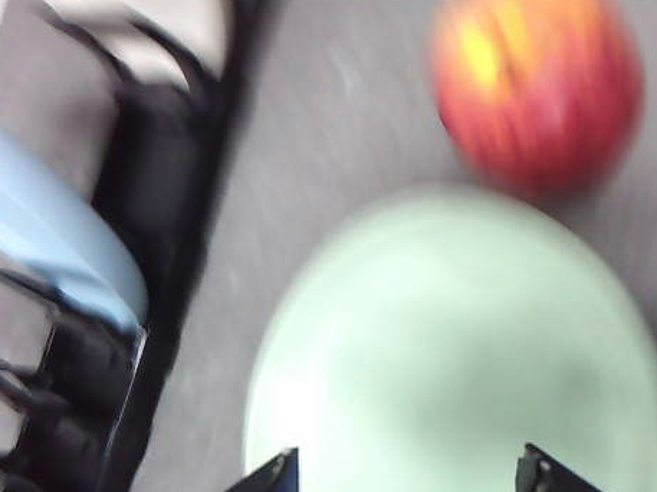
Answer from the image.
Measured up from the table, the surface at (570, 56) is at 6.2 centimeters.
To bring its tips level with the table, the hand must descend 14.0 centimeters.
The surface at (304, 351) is 1.7 centimeters above the table.
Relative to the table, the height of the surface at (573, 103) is 5.4 centimeters.
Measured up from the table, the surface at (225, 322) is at 0.0 centimeters.
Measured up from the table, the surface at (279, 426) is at 1.9 centimeters.
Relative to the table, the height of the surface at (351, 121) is 0.0 centimeters.
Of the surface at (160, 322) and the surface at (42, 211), the surface at (42, 211) is higher.
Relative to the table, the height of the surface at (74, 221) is 9.9 centimeters.
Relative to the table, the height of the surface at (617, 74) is 4.4 centimeters.
